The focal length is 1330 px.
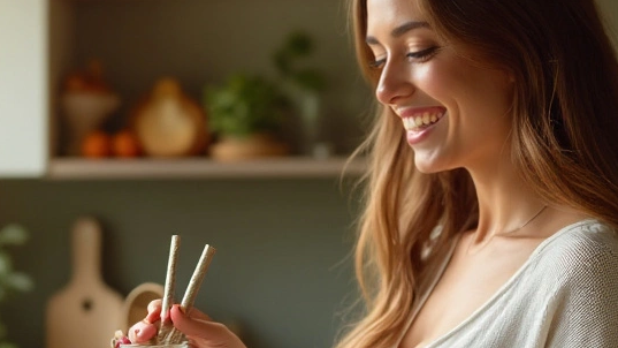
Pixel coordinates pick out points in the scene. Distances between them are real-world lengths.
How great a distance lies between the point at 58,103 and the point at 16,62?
0.19 metres

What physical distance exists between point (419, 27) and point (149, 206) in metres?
1.97

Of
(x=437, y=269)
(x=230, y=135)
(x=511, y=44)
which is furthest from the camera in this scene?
(x=230, y=135)

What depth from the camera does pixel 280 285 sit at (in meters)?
3.64

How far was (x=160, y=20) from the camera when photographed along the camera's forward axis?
3.63m

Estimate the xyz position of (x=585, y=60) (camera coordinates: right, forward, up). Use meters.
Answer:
(0.36, 1.83, 0.15)

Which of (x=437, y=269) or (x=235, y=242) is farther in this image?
(x=235, y=242)

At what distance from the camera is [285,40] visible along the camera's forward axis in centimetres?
359

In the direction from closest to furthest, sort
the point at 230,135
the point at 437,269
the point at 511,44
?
1. the point at 511,44
2. the point at 437,269
3. the point at 230,135

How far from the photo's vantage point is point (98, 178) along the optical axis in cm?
367

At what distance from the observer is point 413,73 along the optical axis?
6.03 feet

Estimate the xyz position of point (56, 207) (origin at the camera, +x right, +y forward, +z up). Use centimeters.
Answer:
(-71, 369, -9)

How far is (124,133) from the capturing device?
11.1ft

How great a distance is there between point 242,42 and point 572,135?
191cm

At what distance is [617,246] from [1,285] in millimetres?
2168

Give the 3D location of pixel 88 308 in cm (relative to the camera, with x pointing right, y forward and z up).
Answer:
(-61, 361, -37)

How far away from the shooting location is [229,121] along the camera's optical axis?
132 inches

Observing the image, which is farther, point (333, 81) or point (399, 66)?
point (333, 81)

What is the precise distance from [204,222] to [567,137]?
76.7 inches

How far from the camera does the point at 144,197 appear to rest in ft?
12.1

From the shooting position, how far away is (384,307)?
209 centimetres

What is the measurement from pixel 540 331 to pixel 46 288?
2.24 metres

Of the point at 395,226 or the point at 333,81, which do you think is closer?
the point at 395,226
